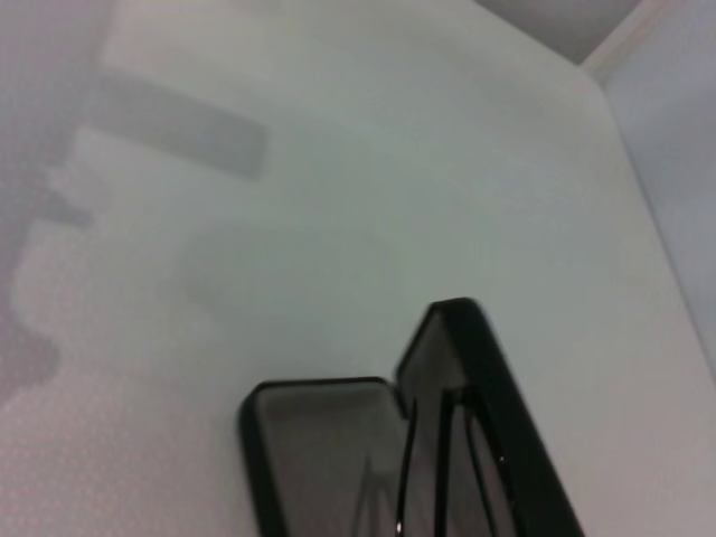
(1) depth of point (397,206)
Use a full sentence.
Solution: The range from the camera to point (397,206) is 16.8 inches.
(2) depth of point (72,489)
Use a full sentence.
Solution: The range from the camera to point (72,489) is 9.1 inches.
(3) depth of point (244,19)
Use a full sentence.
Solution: The range from the camera to point (244,19) is 17.5 inches.
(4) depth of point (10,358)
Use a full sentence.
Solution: The range from the camera to point (10,358) is 9.6 inches.
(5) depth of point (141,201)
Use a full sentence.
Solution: The range from the camera to point (141,201) is 12.4 inches.
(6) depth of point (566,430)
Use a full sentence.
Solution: The range from the camera to point (566,430) is 15.6 inches.
